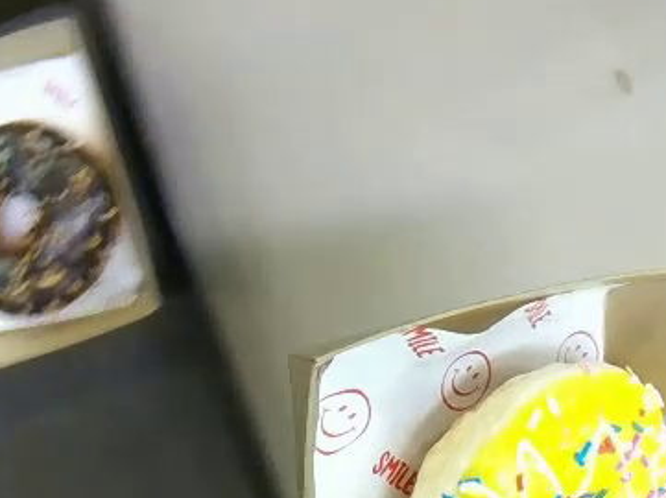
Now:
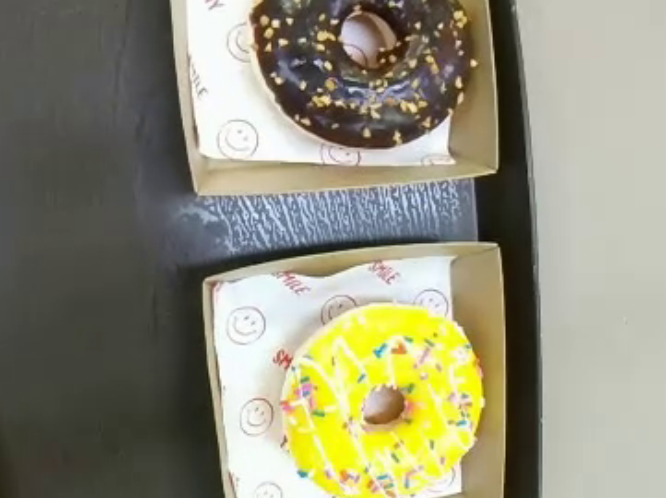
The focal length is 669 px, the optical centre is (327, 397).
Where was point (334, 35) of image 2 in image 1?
out of view
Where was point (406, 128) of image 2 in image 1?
[58, 294]
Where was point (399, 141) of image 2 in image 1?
[62, 302]
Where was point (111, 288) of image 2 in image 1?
out of view
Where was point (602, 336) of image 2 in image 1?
hidden
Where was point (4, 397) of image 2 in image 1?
out of view
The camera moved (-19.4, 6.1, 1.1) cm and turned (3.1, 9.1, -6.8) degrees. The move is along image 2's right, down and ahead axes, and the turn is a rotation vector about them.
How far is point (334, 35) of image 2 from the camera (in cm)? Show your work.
In image 1: out of view, so can't triangulate
Depth by eye ≈ 23.8 cm
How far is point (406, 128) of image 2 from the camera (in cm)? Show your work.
In image 1: (58, 294)
Lens distortion: too large to triangulate
Depth by eye ≈ 25.4 cm
